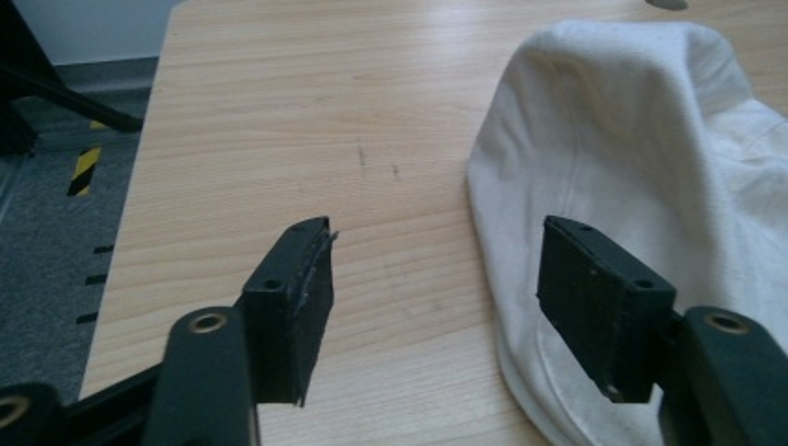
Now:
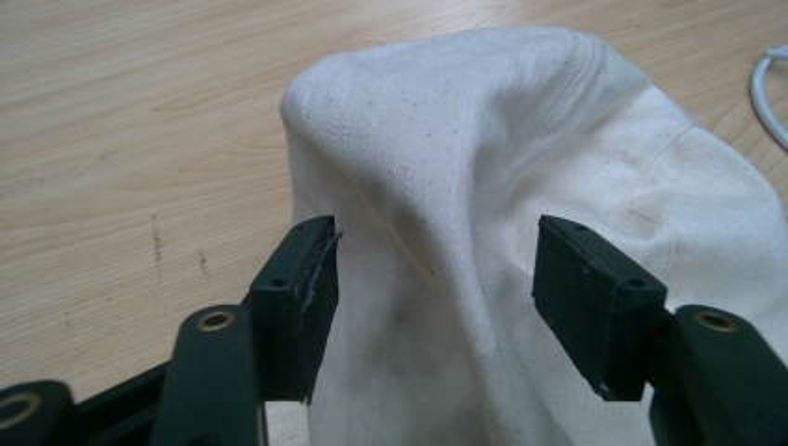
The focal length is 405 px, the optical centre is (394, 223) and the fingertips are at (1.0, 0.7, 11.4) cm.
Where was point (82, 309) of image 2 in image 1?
[310, 183]
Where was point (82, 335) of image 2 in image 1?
[311, 198]
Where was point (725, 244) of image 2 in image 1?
out of view
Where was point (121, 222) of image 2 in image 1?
[334, 138]
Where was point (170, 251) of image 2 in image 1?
[371, 161]
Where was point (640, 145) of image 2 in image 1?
[745, 128]
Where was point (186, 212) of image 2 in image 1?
[382, 141]
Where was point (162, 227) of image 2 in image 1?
[364, 147]
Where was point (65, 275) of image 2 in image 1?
[296, 163]
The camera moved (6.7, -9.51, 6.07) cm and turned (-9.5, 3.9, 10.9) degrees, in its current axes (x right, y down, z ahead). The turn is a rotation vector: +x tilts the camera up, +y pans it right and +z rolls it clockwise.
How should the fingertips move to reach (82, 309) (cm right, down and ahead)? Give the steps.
In image 1: (310, 183)
Lens distortion: small
Corrected for the turn = (310, 183) rotated by (9.5, -3.9, -10.9) degrees = (265, 133)
Parallax in x = 265 - 82 = 183 px
Pixels from centre = 265 - 394 = -129 px
Depth = (focal length · move right - pixels from centre · move ahead) / parallax = (405 · 6.7 - (-129) · 6.07) / 183 = (2713.5 - (-783.03)) / 183 = 3496.53 / 183 = 19.1 cm
Right of the camera ≈ -14.9 cm
Down from the camera ≈ 4.1 cm
From the fingertips = (right, down, depth) - fingertips = (-14.9, 4.1, 19.1) - (1.0, 0.7, 11.4) = (-15.9, 3.4, 7.7) cm
Between the fingers? no
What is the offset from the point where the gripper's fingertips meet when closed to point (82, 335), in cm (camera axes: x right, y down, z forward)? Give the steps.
In image 1: (311, 198)
Lens distortion: small
Corrected for the turn = (311, 198) rotated by (9.5, -3.9, -10.9) degrees = (270, 148)
Parallax in x = 270 - 82 = 188 px
Pixels from centre = 270 - 394 = -124 px
Depth = (focal length · move right - pixels from centre · move ahead) / parallax = (405 · 6.7 - (-124) · 6.07) / 188 = (2713.5 - (-752.68)) / 188 = 3466.18 / 188 = 18.4 cm
Right of the camera ≈ -14.3 cm
Down from the camera ≈ 5.2 cm
From the fingertips = (right, down, depth) - fingertips = (-14.3, 5.2, 18.4) - (1.0, 0.7, 11.4) = (-15.3, 4.5, 7.0) cm
Between the fingers? no
